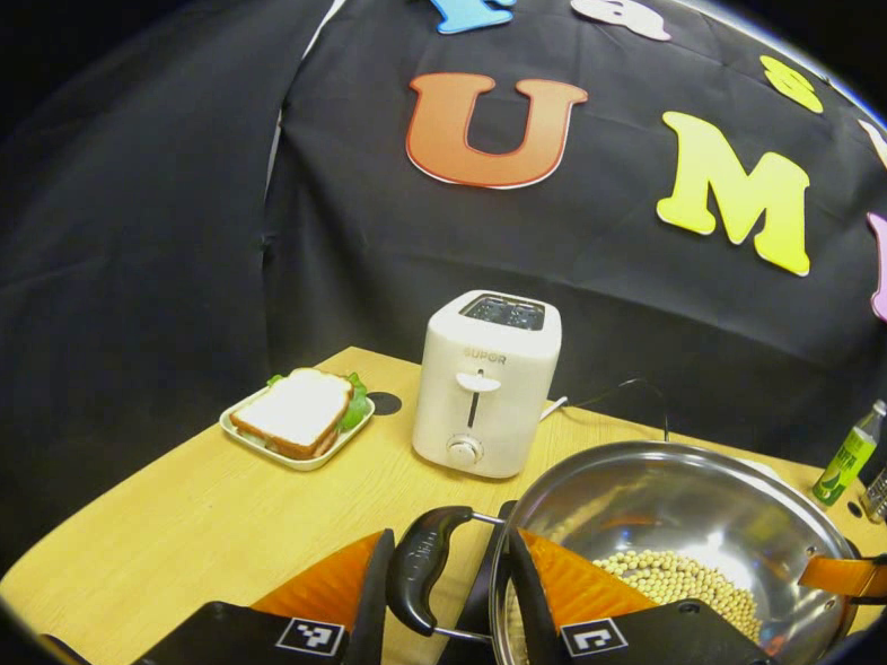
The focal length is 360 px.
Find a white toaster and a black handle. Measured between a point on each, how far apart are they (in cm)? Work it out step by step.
White toaster: at (492, 335), depth: about 28.7 cm
Black handle: at (422, 552), depth: about 13.1 cm
Offset in the image plane: about 12.9 cm
Depth offset = 28.7 - 13.1 = 15.6 cm
Total distance = sqrt(offset in the image plane^2 + depth offset^2) = sqrt(12.9^2 + 15.6^2) = 20.2 cm
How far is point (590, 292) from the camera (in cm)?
52.9
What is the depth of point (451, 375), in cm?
30.4
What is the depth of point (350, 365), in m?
0.535
